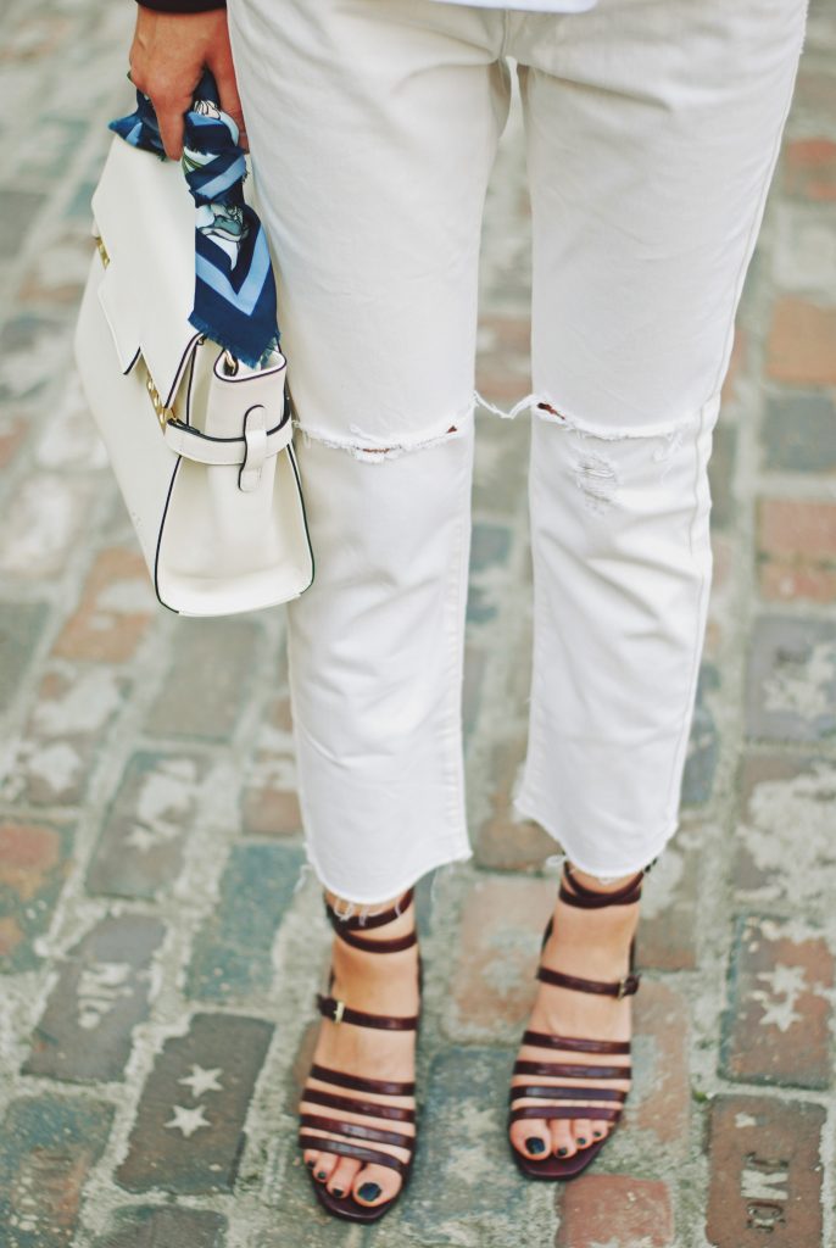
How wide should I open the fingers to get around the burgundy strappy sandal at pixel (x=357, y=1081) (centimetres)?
9.0 cm
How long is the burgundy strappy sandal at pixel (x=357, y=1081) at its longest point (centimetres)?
26.1 cm
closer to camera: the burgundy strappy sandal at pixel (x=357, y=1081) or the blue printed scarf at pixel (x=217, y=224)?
the blue printed scarf
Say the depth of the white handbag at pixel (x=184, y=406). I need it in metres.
1.503 m
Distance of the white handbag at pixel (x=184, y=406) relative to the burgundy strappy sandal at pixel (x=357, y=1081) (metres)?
0.655 m
